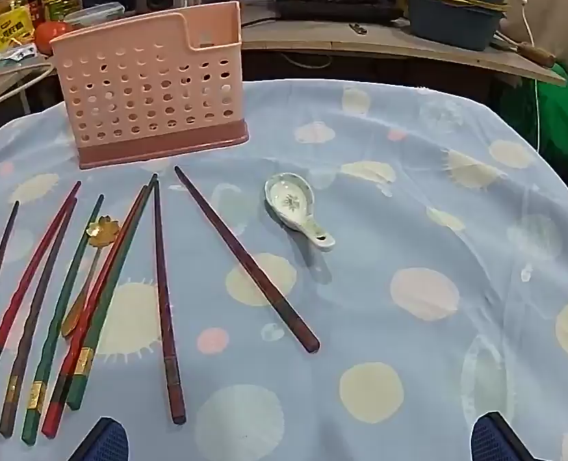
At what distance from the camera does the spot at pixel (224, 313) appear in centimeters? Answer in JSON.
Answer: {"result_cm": 25.7}
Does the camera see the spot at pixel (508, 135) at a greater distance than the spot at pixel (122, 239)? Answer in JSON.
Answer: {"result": true}
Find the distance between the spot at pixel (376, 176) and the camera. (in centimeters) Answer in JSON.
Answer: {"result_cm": 36.7}
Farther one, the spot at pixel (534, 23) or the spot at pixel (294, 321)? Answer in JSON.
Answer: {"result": "spot at pixel (534, 23)"}
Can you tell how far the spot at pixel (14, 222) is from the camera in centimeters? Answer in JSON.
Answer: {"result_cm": 34.9}
